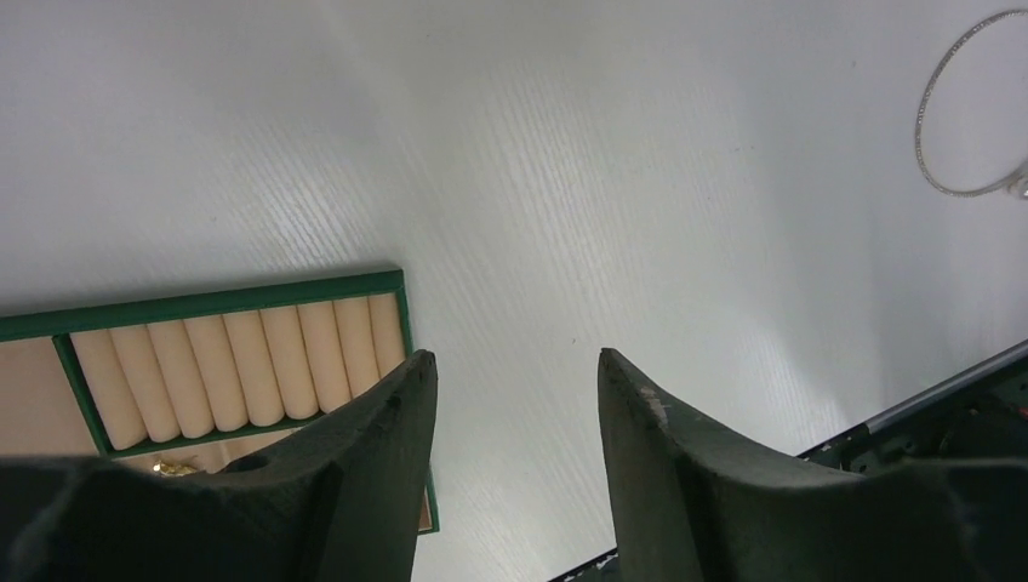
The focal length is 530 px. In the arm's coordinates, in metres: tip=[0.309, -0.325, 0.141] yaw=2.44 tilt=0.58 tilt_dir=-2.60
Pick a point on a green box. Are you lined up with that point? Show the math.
Green box: at (55, 324)
Where the gripper would land: (464, 246)
Offset right in the picture ~ -0.181 m
Offset up in the picture ~ -0.021 m
Picture right, in the arm's axes = (cos(yaw), sin(yaw)) = (cos(2.44), sin(2.44)) = (-0.764, 0.645)
Picture up, in the arm's axes = (-sin(yaw), cos(yaw)) = (-0.645, -0.764)
Move = offset right * picture right + offset up * picture up = -0.181 * (-0.764, 0.645) + (-0.021) * (-0.645, -0.764) = (0.152, -0.101) m
Target = tip + move = (0.309, -0.325) + (0.152, -0.101) = (0.461, -0.426) m
Distance to move = sqrt(0.152**2 + (-0.101)**2) = 0.182 m
Lined up (within 0.02 m)? 0.182 >= 0.02, so no
